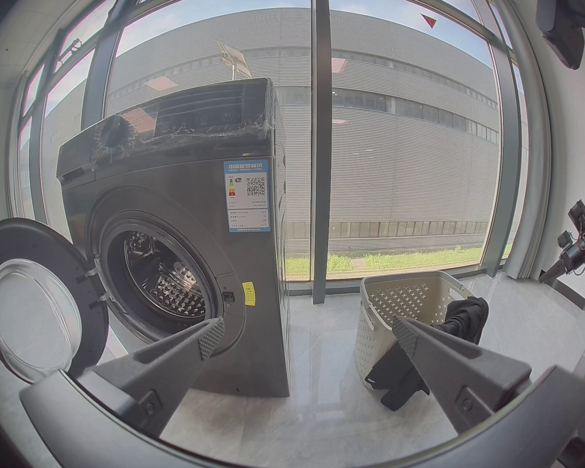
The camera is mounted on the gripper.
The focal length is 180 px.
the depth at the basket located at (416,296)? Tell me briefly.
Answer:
Depth: 0.607 metres.
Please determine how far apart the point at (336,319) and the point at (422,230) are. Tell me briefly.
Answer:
It's about 0.762 metres.
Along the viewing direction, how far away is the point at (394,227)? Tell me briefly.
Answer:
0.964 metres or so.
